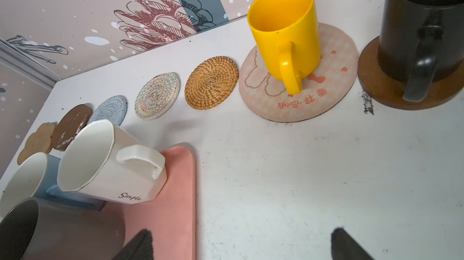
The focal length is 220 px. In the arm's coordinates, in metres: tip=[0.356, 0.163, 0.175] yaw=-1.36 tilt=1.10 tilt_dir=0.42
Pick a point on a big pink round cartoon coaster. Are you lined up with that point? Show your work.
Big pink round cartoon coaster: pixel (267, 98)
Where the gripper would land if lowered straight down: (300, 257)
Error right in the image ≈ -0.018 m
Error up in the image ≈ 0.190 m
Image right, in the arm's axes = (cos(yaw), sin(yaw)) = (cos(-1.36), sin(-1.36)) = (0.209, -0.978)
Image up, in the arm's axes = (-sin(yaw), cos(yaw)) = (0.978, 0.209)
Move = error right × image right + error up × image up = -0.018 × (0.209, -0.978) + 0.190 × (0.978, 0.209) = (0.182, 0.057) m
Target = tip + move = (0.356, 0.163) + (0.182, 0.057) = (0.538, 0.220) m
Length of the move = √(0.182² + 0.057²) = 0.191 m
Lined up (within 0.02 m)? 0.191 ≥ 0.02, so no
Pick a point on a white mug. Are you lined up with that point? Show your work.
White mug: pixel (111, 168)
Where the gripper would land if lowered straight down: (300, 257)
Error right in the image ≈ -0.174 m
Error up in the image ≈ 0.078 m
Image right, in the arm's axes = (cos(yaw), sin(yaw)) = (cos(-1.36), sin(-1.36)) = (0.209, -0.978)
Image up, in the arm's axes = (-sin(yaw), cos(yaw)) = (0.978, 0.209)
Move = error right × image right + error up × image up = -0.174 × (0.209, -0.978) + 0.078 × (0.978, 0.209) = (0.040, 0.186) m
Target = tip + move = (0.356, 0.163) + (0.040, 0.186) = (0.396, 0.349) m
Length of the move = √(0.040² + 0.186²) = 0.190 m
Lined up (within 0.02 m)? 0.190 ≥ 0.02, so no
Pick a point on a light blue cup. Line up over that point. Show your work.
Light blue cup: pixel (27, 184)
Where the gripper would land if lowered straight down: (300, 257)
Error right in the image ≈ -0.373 m
Error up in the image ≈ 0.093 m
Image right, in the arm's axes = (cos(yaw), sin(yaw)) = (cos(-1.36), sin(-1.36)) = (0.209, -0.978)
Image up, in the arm's axes = (-sin(yaw), cos(yaw)) = (0.978, 0.209)
Move = error right × image right + error up × image up = -0.373 × (0.209, -0.978) + 0.093 × (0.978, 0.209) = (0.013, 0.384) m
Target = tip + move = (0.356, 0.163) + (0.013, 0.384) = (0.369, 0.547) m
Length of the move = √(0.013² + 0.384²) = 0.384 m
Already lined up (within 0.02 m)? 0.384 ≥ 0.02, so no
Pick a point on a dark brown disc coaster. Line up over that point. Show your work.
Dark brown disc coaster: pixel (385, 89)
Where the gripper would land if lowered straight down: (300, 257)
Error right in the image ≈ 0.126 m
Error up in the image ≈ 0.154 m
Image right, in the arm's axes = (cos(yaw), sin(yaw)) = (cos(-1.36), sin(-1.36)) = (0.209, -0.978)
Image up, in the arm's axes = (-sin(yaw), cos(yaw)) = (0.978, 0.209)
Move = error right × image right + error up × image up = 0.126 × (0.209, -0.978) + 0.154 × (0.978, 0.209) = (0.177, -0.091) m
Target = tip + move = (0.356, 0.163) + (0.177, -0.091) = (0.533, 0.072) m
Length of the move = √(0.177² + (-0.091)²) = 0.199 m
Already lined up (within 0.02 m)? 0.199 ≥ 0.02, so no
